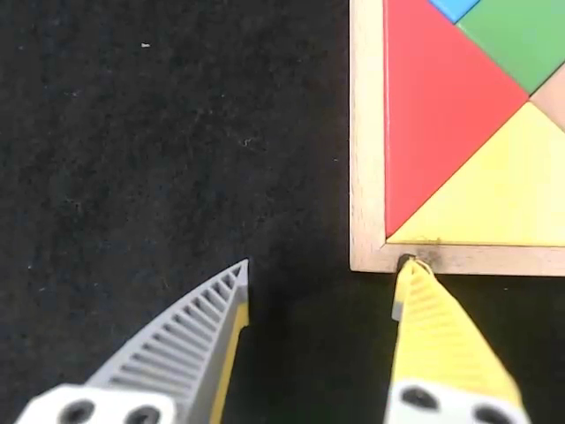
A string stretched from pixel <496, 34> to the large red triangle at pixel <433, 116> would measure 3.8 centimeters.
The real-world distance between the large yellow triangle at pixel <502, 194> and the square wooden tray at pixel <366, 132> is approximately 4.9 centimeters.
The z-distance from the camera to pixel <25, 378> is 13.1 centimeters.
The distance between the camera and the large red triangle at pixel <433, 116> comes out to 13.5 centimeters.
